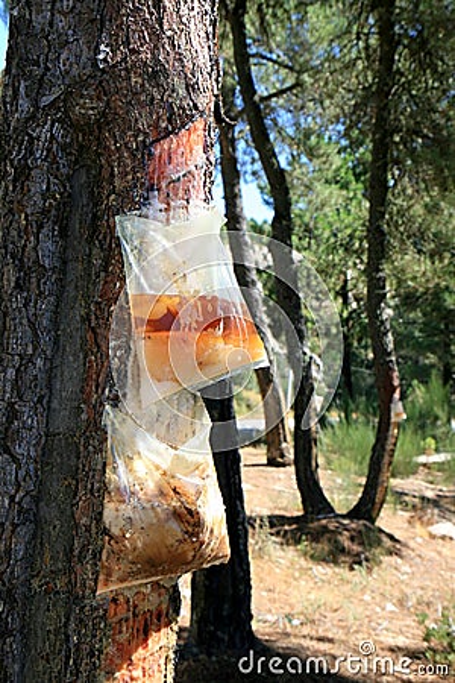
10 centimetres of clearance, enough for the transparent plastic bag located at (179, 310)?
No.
